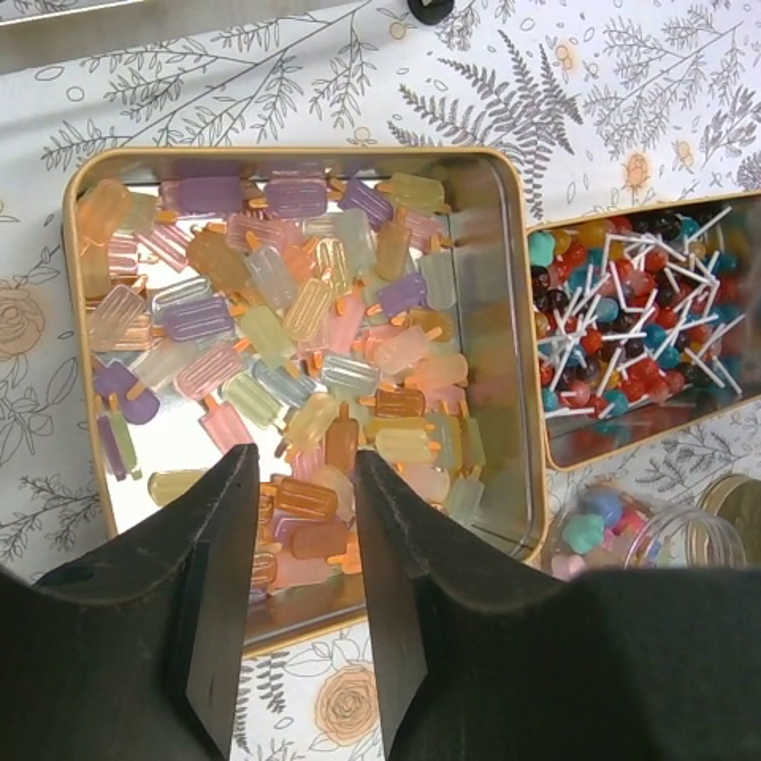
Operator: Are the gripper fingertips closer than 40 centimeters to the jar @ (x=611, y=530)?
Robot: Yes
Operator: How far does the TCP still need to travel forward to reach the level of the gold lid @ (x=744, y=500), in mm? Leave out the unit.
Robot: 123
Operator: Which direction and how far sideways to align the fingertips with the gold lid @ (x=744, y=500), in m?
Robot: right: 0.288
